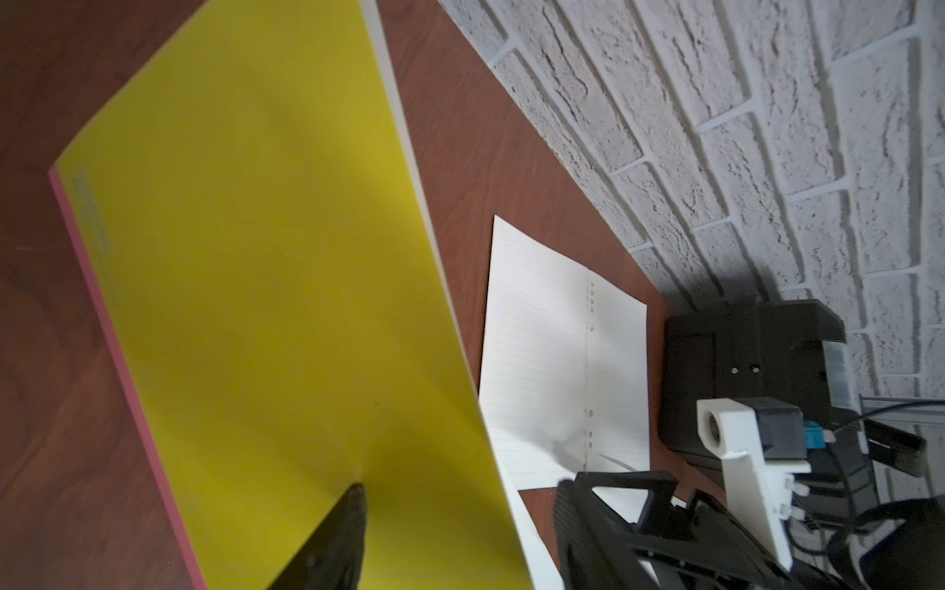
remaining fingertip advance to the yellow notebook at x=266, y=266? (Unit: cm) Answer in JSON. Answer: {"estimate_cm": 2.6}
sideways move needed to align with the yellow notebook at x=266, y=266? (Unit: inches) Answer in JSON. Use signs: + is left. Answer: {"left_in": 2.2}
